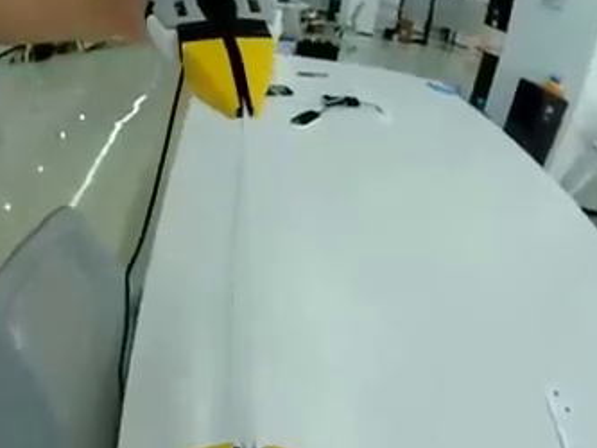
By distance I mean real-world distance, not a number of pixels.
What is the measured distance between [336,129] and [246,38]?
2.718 ft

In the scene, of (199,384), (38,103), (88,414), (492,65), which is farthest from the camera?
(38,103)

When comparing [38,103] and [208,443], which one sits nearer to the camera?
[208,443]

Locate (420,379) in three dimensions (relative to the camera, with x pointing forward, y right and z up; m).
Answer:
(0.439, 0.161, -0.192)

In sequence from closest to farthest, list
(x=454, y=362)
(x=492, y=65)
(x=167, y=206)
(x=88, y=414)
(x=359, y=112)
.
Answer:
(x=88, y=414)
(x=454, y=362)
(x=167, y=206)
(x=359, y=112)
(x=492, y=65)

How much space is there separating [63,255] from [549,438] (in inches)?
26.65

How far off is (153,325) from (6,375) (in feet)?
0.689

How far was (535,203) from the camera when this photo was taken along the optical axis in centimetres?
90.8

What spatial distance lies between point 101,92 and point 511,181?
4.028m

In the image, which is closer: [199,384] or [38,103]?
[199,384]

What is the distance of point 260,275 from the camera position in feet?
1.764

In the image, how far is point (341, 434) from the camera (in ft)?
1.202

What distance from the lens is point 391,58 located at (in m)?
5.236

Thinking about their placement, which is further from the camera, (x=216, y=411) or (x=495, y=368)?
(x=495, y=368)

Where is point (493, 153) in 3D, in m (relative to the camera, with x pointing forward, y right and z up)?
(1.134, 0.655, 0.248)

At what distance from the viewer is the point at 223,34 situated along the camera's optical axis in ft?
0.636

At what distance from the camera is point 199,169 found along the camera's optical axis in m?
0.739

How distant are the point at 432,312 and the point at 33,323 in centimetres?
52.2

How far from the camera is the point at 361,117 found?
3.651 ft

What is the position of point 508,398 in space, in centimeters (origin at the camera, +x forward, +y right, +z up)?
(42.9, 30.2, -22.9)

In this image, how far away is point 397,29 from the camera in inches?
231.98

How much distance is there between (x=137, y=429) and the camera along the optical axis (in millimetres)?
327

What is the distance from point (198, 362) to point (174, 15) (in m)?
0.363
